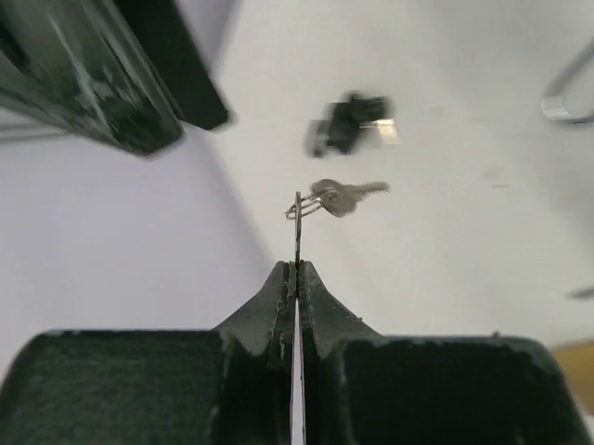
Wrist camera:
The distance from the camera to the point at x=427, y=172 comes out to 16 inches.
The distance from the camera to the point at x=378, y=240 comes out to 19 inches.
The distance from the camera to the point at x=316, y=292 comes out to 4 inches.
